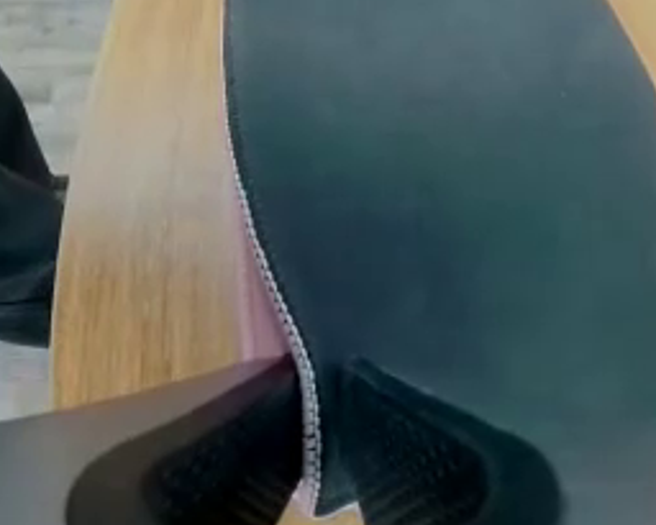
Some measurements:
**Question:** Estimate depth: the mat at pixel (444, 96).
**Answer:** about 0.143 m

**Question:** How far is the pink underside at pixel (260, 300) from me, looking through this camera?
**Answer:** about 0.129 m

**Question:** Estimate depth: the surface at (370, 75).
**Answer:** about 0.138 m

